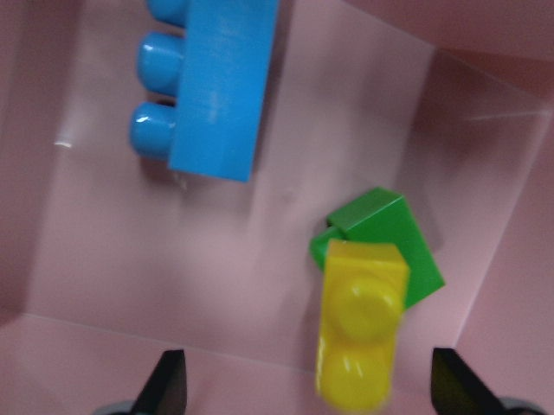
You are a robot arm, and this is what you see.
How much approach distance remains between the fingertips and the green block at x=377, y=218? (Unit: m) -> The green block at x=377, y=218: 0.062m.
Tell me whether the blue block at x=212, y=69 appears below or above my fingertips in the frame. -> The blue block at x=212, y=69 appears above the fingertips in the frame.
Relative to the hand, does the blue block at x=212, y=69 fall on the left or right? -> Left, I think.
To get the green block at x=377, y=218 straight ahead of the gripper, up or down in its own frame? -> In the gripper's frame, the vertical direction toward the green block at x=377, y=218 is up.
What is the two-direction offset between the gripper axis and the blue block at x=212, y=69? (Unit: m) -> The alignment correction needed for the blue block at x=212, y=69 in the tool frame is 0.043m to the left and 0.118m up.
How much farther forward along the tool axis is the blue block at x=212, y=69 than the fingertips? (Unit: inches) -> Approx. 1.4in.
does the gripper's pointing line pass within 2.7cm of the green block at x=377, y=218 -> No
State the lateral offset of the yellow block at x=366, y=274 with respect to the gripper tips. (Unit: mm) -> 21mm to the right to line up with the yellow block at x=366, y=274.
